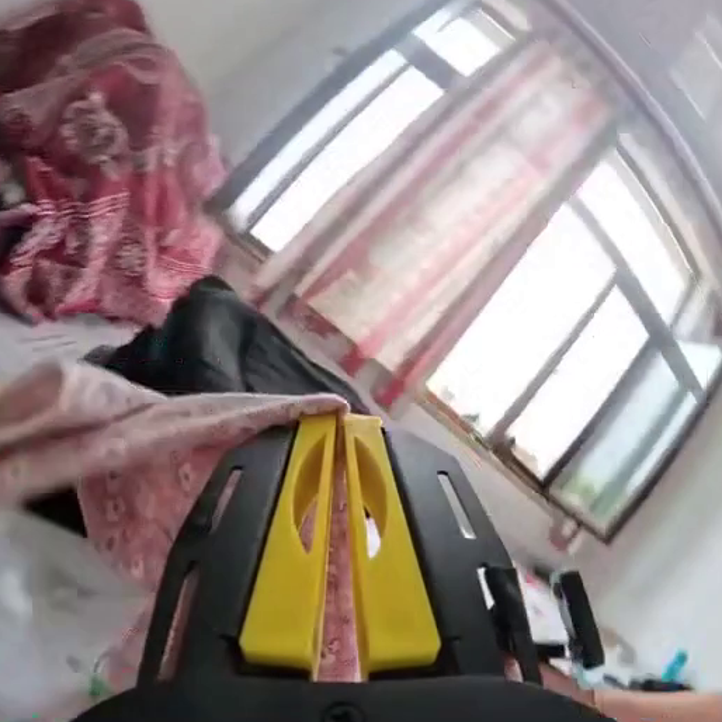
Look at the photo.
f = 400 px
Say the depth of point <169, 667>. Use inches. I'd say 2.0 in.
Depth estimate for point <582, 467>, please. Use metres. 1.709 m, roughly.
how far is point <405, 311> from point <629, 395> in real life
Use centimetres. It's about 122.2 cm.
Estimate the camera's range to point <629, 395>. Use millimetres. It's 1725 mm away.
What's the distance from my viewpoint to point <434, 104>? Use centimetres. Estimated at 151.9 cm.
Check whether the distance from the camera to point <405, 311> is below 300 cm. Yes.
